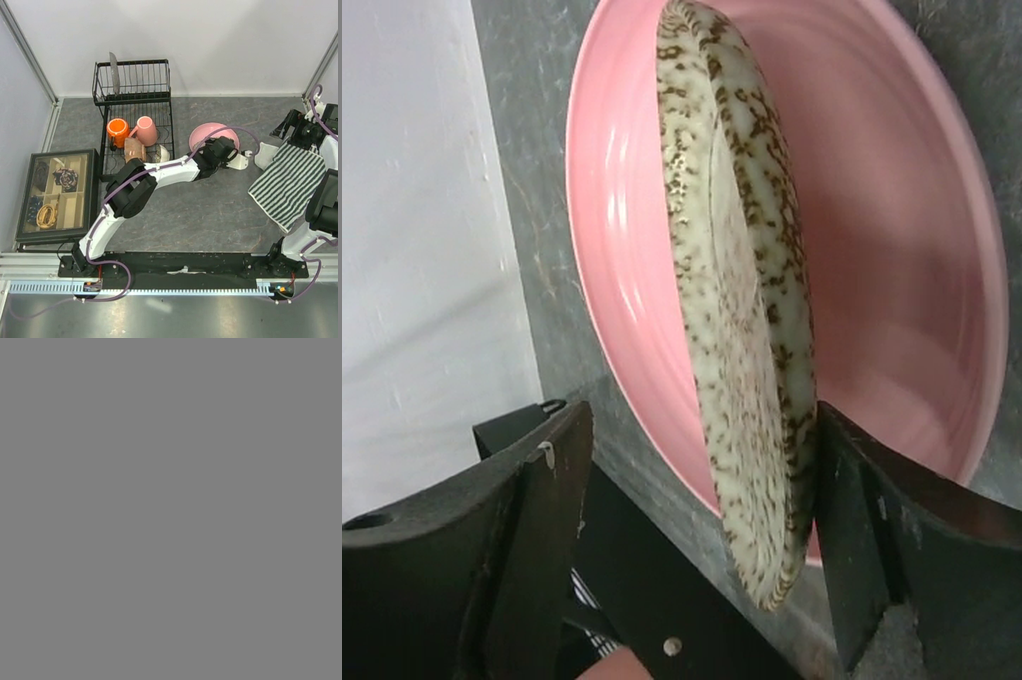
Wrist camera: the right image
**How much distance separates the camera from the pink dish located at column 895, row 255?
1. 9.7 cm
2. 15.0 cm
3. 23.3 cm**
2.

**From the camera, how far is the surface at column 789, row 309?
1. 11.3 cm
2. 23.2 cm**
1.

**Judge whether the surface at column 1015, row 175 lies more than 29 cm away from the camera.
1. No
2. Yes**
1.

